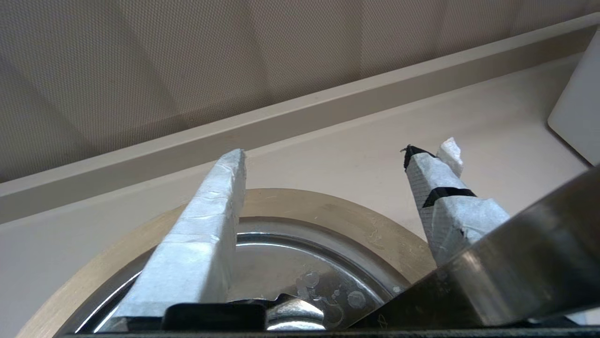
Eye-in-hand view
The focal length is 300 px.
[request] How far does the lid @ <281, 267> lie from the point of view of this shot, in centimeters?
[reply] About 18.6 cm.
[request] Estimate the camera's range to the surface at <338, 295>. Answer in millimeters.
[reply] About 174 mm.
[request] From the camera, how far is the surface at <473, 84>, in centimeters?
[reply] About 28.2 cm.
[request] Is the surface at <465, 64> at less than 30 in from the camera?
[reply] Yes.
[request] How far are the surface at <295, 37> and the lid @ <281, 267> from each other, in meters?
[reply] About 0.173 m.
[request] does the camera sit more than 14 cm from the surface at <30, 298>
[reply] Yes.
